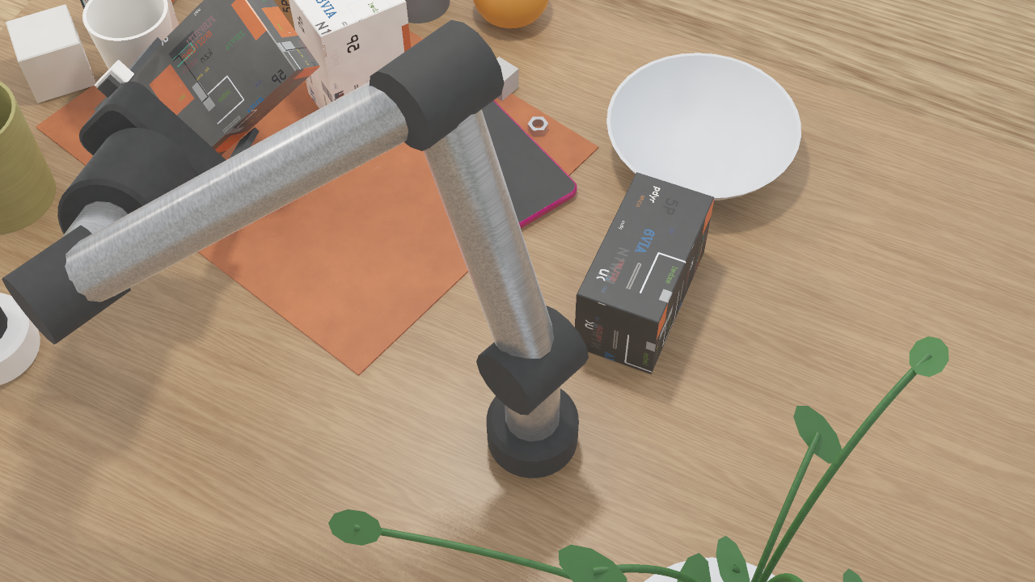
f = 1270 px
1. What distance is the box seen at x=349, y=41 from the camera at?
[A] 0.257 m
[B] 0.412 m
[C] 0.659 m
[D] 1.054 m
[D]
2. Distance of the cube seen at x=50, y=53 from the lens?
[A] 2.384 m
[B] 1.638 m
[C] 1.125 m
[D] 0.773 m
[C]
3. Quick check: how far is the point at x=86, y=9 from the point at x=714, y=95?
[A] 0.550 m
[B] 0.289 m
[A]
4. Depth to the point at x=86, y=9, please.
[A] 0.665 m
[B] 1.070 m
[B]
5. How far into the scene is the point at x=714, y=95, counting from the camera?
[A] 1.656 m
[B] 3.469 m
[C] 2.397 m
[D] 1.144 m
[D]
6. If I'm looking through this camera, how far away is the point at x=218, y=125?
[A] 1.014 m
[B] 0.523 m
[A]
7. Estimate the distance from the camera to the point at x=541, y=197.
[A] 0.759 m
[B] 1.084 m
[B]
8. Depth to the point at x=386, y=11, please.
[A] 0.561 m
[B] 1.051 m
[C] 1.970 m
[B]
